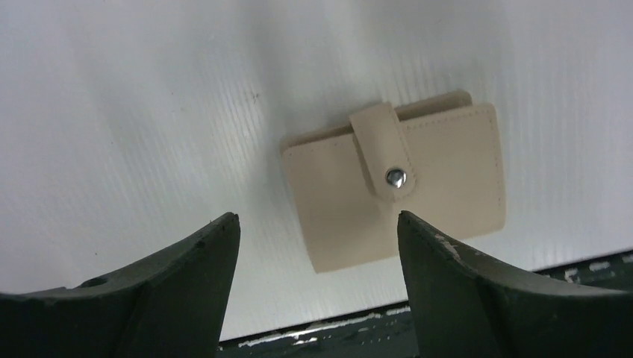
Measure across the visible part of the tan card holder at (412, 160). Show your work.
True size: about 10.4 cm
Opposite edges: (295, 202), (500, 152)
Size in pixels = sqrt((500 - 295)^2 + (202 - 152)^2) = 211 px
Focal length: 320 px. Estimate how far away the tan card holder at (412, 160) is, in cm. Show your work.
Distance = focal length * true size / size in pixels = 320 * 10.4 / 211 = 15.8 cm
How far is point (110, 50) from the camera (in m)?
0.161
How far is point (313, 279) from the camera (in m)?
0.198
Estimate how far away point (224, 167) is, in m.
0.178
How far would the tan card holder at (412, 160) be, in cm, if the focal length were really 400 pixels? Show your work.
Distance = focal length * true size / size in pixels = 400 * 10.4 / 211 = 19.7 cm
